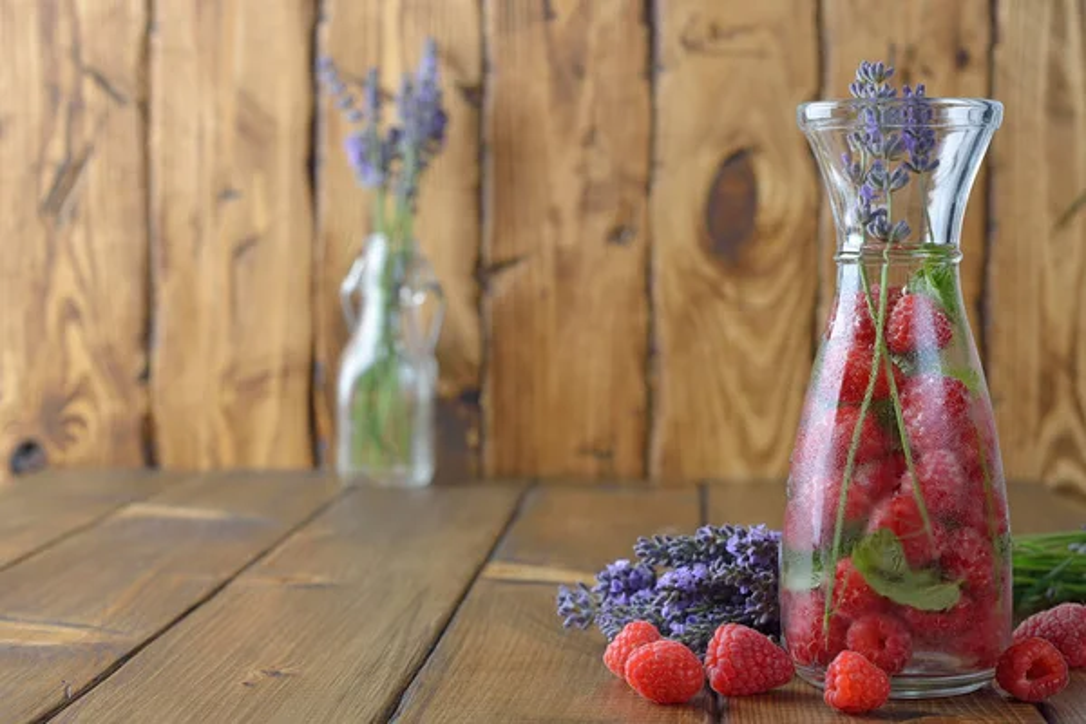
Point (916, 466) or the lavender bouquet in bottle: which one is nearer the camera? Reply in plain English.
Point (916, 466), it seems.
Depth to point (1010, 332), please. Reply in plain English.
Roughly 111.8 centimeters.
What depth does the camera see the red raspberry at (665, 672) at? Reply in plain English.
Roughly 66.1 centimeters.
Please determine how far apart the lavender bouquet in bottle at (391, 283) and the red raspberry at (665, 672) are. Reply in plain English.
roughly 46.8 centimeters
How far away does the bunch of dried lavender at (685, 585) sit from the point where this was shot? Reply in plain English.
Maybe 69.8 centimeters.
Calculate the distance from the bunch of dried lavender at (685, 585) to point (916, 466). Reply in plain English.
It comes to 9.6 centimeters.
What is the depth value of point (368, 417)? Reply in plain English.
Roughly 109.6 centimeters.
